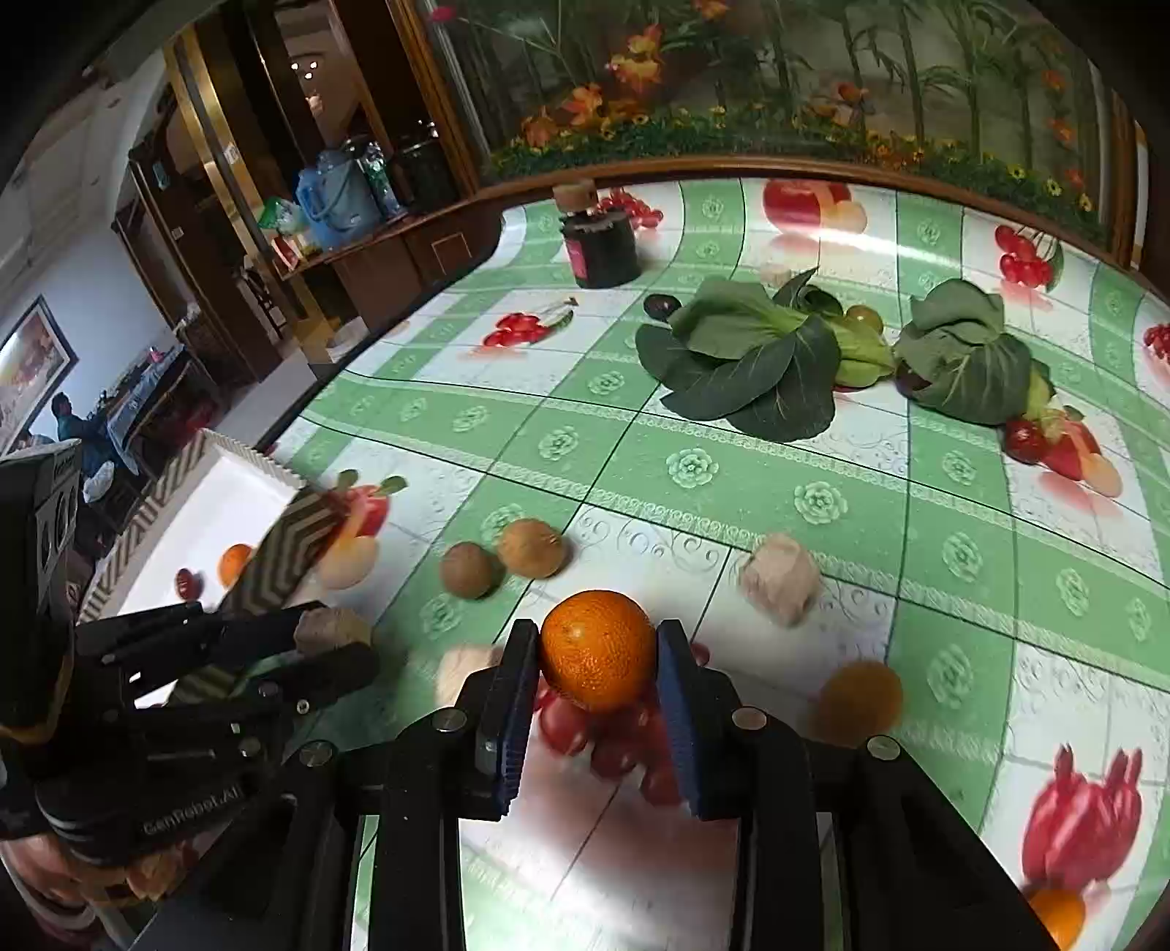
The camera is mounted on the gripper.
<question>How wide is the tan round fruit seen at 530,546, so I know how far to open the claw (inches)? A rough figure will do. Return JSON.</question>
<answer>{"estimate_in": 1}</answer>
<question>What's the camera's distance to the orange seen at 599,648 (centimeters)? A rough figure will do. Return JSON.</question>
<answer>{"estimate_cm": 11}</answer>
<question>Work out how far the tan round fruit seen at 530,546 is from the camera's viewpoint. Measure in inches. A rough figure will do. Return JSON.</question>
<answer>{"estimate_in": 7}</answer>
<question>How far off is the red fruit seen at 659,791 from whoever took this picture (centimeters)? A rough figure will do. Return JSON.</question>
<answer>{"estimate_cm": 12}</answer>
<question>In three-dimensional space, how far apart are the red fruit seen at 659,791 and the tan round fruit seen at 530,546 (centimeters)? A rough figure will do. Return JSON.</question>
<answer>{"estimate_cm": 10}</answer>
